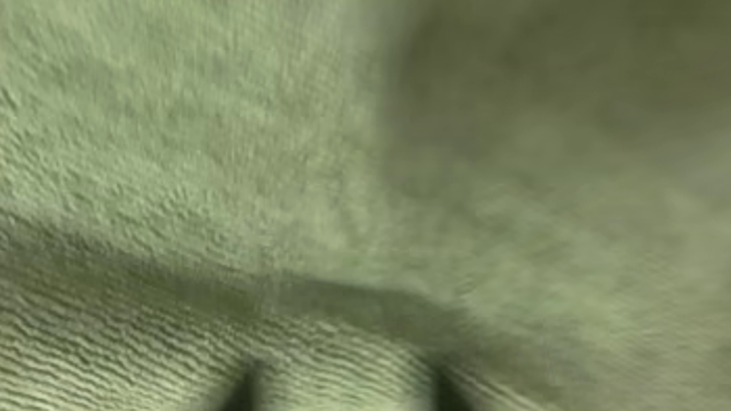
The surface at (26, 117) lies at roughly 13.3 centimetres from the camera.
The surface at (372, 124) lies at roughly 14.9 centimetres from the camera.
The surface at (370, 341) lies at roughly 17.2 centimetres from the camera.
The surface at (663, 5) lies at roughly 15.2 centimetres from the camera.
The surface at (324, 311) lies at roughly 16.6 centimetres from the camera.
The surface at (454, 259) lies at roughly 16.7 centimetres from the camera.
